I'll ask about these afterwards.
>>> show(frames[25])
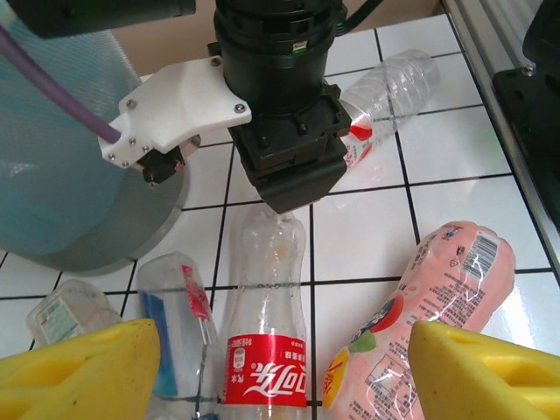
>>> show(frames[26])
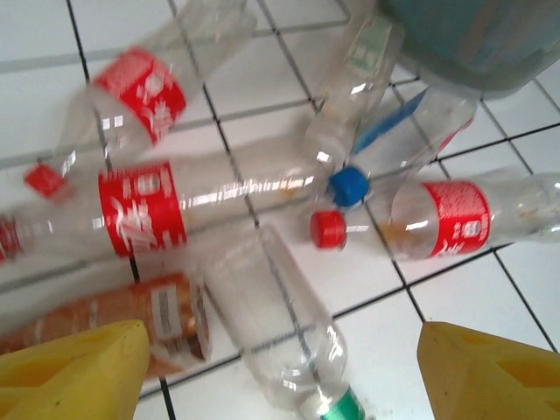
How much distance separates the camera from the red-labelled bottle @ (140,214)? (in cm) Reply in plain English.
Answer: I'd say 21.4 cm.
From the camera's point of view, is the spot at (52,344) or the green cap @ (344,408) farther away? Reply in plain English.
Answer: The green cap @ (344,408), by depth.
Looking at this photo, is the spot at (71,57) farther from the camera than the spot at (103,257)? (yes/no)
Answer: Yes.
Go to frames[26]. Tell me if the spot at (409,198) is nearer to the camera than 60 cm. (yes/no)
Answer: Yes.
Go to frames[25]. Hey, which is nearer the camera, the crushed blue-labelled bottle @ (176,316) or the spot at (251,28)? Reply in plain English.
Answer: The closer one is the spot at (251,28).
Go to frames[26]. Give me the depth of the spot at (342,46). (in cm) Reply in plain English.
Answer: The spot at (342,46) sits about 31.7 cm away.
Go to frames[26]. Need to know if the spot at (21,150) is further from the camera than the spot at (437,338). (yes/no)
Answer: Yes.
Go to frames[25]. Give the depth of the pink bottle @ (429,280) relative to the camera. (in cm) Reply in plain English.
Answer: 24.3 cm or so.
